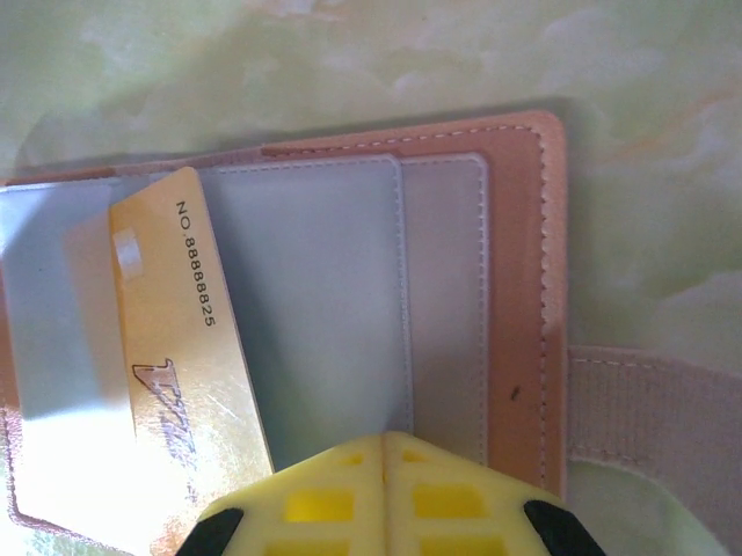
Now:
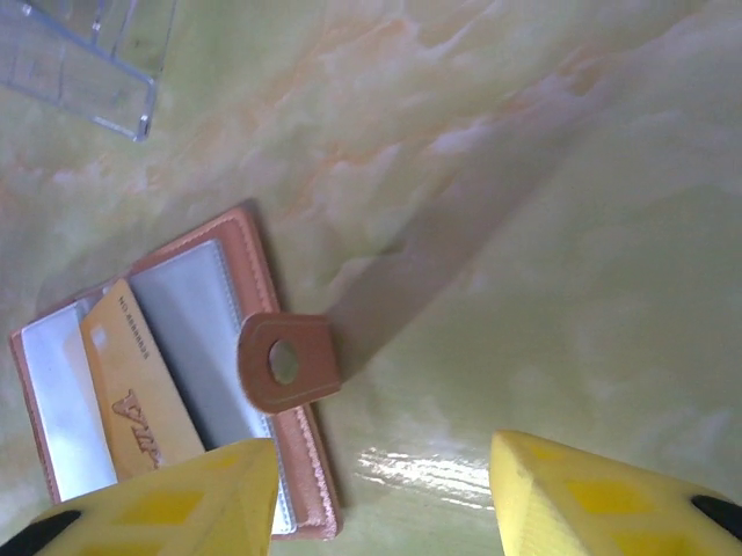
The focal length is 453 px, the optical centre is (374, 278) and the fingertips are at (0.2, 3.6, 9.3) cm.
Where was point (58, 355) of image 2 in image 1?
[54, 252]
